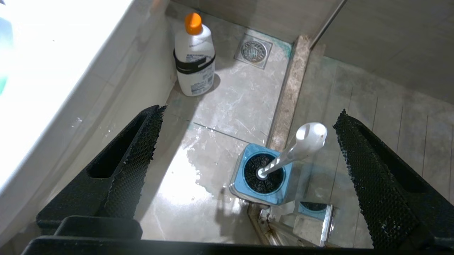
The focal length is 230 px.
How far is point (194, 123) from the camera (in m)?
0.635
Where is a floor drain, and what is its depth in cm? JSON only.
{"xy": [253, 51], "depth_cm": 71.6}
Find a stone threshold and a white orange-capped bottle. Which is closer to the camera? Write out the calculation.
Stone threshold: at (289, 88), depth ≈ 64.2 cm
White orange-capped bottle: at (194, 56), depth ≈ 46.8 cm
Depths: 46.8 < 64.2
Answer: white orange-capped bottle
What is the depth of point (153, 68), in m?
0.479
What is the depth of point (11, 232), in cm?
22.3
